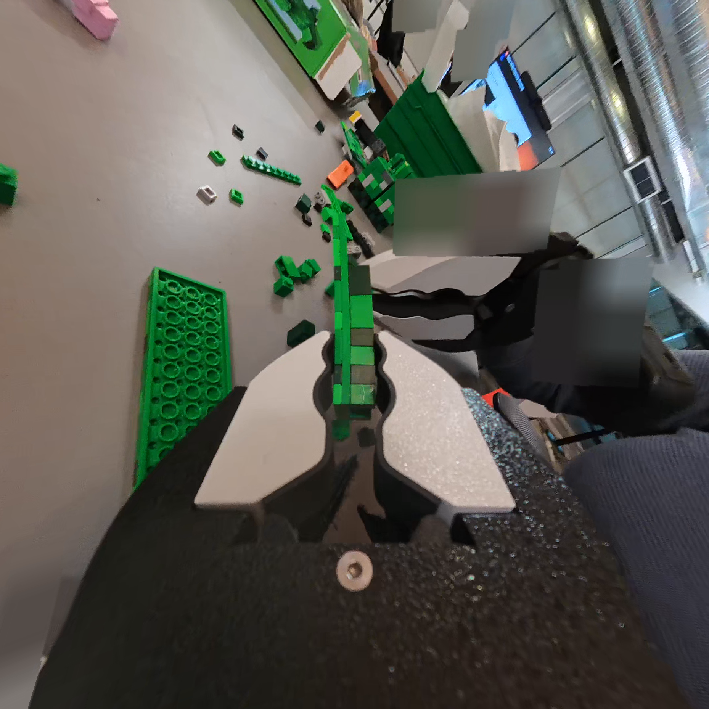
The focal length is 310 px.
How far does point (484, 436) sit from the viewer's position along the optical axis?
0.079m

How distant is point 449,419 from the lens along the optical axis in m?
0.084

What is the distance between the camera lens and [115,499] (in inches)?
3.72

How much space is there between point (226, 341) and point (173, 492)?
0.088 m

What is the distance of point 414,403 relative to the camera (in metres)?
0.089

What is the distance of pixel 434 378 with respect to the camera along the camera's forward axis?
0.325 ft

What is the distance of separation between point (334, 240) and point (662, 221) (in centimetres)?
702.9

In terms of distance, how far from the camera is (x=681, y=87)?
3402 mm

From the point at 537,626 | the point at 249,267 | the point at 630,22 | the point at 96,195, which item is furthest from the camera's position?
the point at 630,22

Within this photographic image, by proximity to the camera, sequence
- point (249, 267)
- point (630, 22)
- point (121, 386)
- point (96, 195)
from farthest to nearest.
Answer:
point (630, 22), point (249, 267), point (96, 195), point (121, 386)

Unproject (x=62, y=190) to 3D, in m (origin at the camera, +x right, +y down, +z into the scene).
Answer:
(-0.118, -0.067, 0.123)

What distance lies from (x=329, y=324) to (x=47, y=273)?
14.8 centimetres

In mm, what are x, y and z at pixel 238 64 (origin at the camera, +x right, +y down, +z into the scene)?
(-113, -284, 300)

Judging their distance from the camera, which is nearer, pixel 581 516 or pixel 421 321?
pixel 581 516

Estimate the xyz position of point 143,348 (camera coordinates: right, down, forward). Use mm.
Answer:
(-83, -3, 120)

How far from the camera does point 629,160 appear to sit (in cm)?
475.9

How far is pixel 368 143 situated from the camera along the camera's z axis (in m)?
0.481

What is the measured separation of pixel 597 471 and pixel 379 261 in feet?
0.919

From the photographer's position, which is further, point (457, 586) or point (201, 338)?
point (201, 338)

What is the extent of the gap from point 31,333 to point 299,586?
0.376 ft

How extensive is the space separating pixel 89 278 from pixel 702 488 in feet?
1.290

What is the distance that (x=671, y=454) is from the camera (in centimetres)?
25.8
